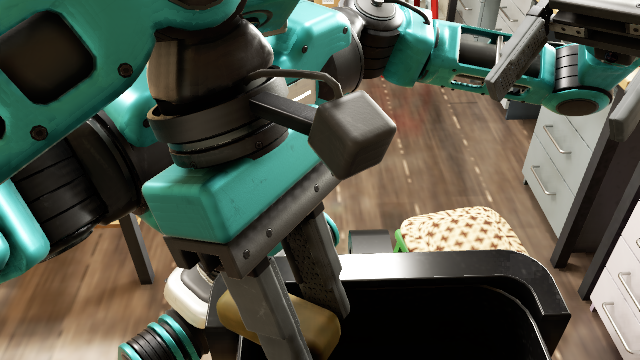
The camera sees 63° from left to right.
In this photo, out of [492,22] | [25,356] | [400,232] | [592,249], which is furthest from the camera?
[492,22]

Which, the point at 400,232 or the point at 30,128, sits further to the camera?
the point at 400,232

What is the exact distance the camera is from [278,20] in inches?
18.89

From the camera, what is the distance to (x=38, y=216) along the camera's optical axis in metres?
0.410

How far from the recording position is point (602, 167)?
153.3cm

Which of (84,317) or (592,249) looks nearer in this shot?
(84,317)

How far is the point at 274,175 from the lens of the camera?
25.7 centimetres

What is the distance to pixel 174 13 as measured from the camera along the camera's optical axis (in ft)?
0.689

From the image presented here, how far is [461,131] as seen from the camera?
2481 millimetres

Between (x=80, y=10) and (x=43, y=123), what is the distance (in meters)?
0.044

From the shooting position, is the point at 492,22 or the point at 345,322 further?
the point at 492,22

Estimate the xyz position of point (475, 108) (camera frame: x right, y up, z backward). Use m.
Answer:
(0.790, 0.363, -2.640)

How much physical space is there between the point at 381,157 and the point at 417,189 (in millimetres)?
1984

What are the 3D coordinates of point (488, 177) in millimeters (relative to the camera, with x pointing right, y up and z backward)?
(716, 11, -2210)

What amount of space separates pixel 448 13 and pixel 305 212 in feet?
9.955

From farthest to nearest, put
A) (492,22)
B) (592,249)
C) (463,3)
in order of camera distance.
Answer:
(463,3), (492,22), (592,249)

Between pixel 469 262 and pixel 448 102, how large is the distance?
237.6 centimetres

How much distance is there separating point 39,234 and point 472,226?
41.80 inches

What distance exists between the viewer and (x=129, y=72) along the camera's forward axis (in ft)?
0.675

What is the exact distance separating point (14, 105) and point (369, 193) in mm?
1977

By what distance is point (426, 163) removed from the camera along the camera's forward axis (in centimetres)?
229.0

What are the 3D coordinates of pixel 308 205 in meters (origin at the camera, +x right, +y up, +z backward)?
(-0.006, -0.014, -0.280)

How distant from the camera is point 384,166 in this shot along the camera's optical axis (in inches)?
89.60
